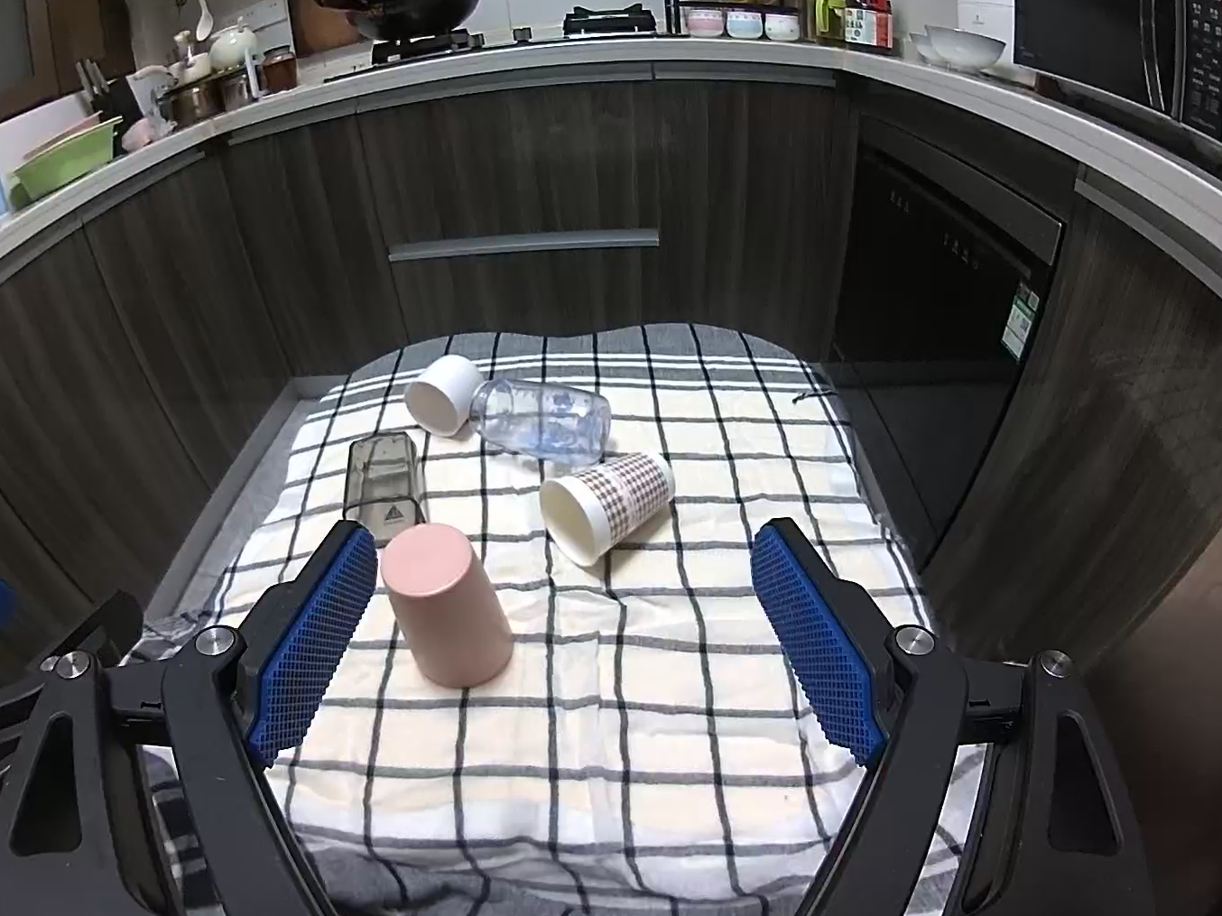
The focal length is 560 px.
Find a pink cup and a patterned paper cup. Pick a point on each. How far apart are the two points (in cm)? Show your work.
Pink cup: at (442, 598), depth ≈ 29.6 cm
Patterned paper cup: at (592, 508), depth ≈ 39.4 cm
Gap in the image plane ≈ 9.6 cm
Depth gap = 39.4 - 29.6 = 9.8 cm
Total distance = sqrt(gap in the image plane^2 + depth gap^2) = sqrt(9.6^2 + 9.8^2) = 13.7 cm
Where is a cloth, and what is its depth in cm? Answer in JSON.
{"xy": [647, 769], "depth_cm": 28.2}
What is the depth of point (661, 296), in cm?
119.6
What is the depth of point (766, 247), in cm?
110.0
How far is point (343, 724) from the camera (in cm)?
31.4
